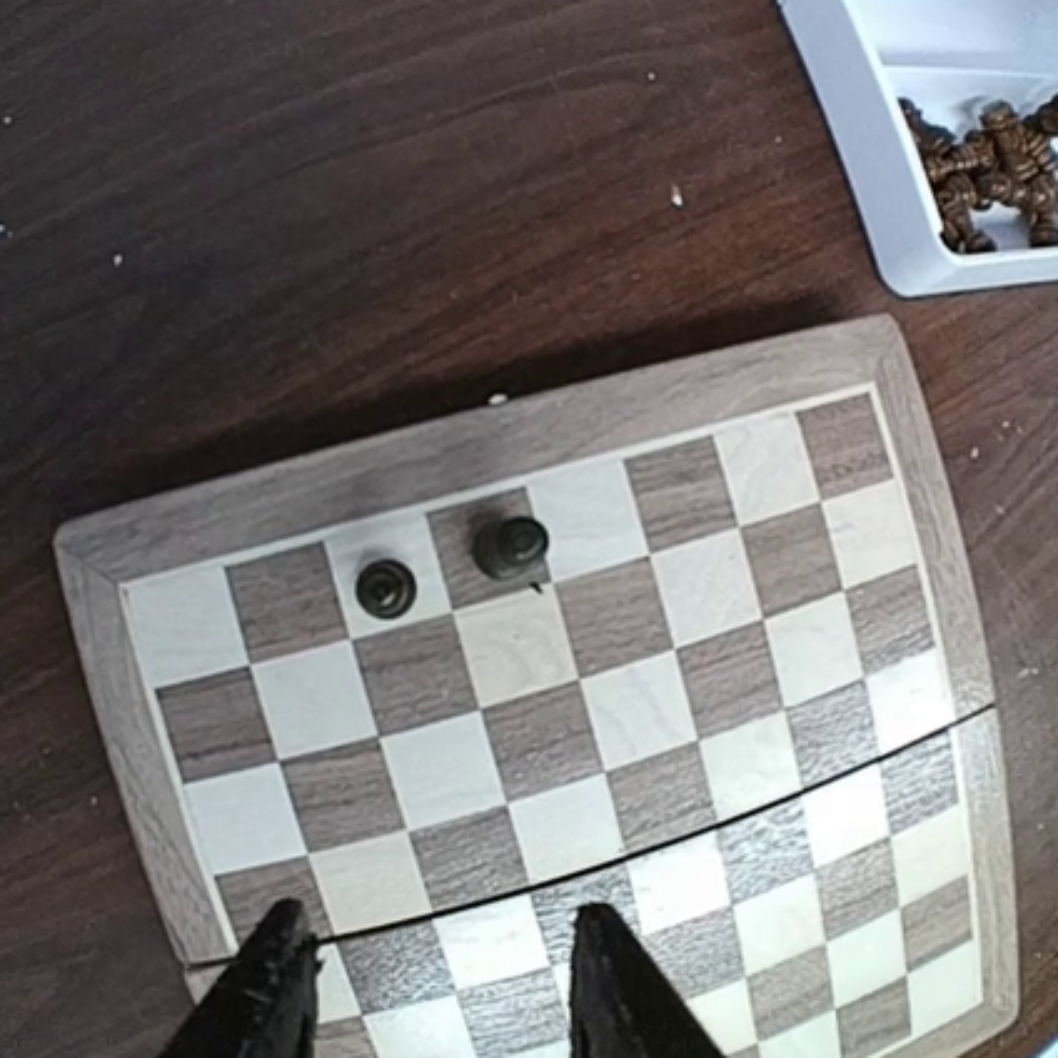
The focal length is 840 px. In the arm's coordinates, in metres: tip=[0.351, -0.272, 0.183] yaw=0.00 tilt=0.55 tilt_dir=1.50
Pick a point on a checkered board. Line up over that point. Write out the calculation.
Checkered board: at (722, 642)
Where the gripper would land: (424, 748)
Gap right in the image ≈ 0.091 m
Gap up in the image ≈ 0.030 m
Image right, in the arm's axes = (cos(yaw), sin(yaw)) = (cos(0.00), sin(0.00)) = (1.000, 0.000)
Image up, in the arm's axes = (-sin(yaw), cos(yaw)) = (0.000, 1.000)
Move = gap right · image right + gap up · image up = 0.091 · (1.000, 0.000) + 0.030 · (0.000, 1.000) = (0.091, 0.030) m
New position = tip + move = (0.351, -0.272) + (0.091, 0.030) = (0.442, -0.242) m
Length of the move = √(0.091² + 0.030²) = 0.096 m
Lined up to begin with (within 0.02 m)? 0.096 ≥ 0.02, so no
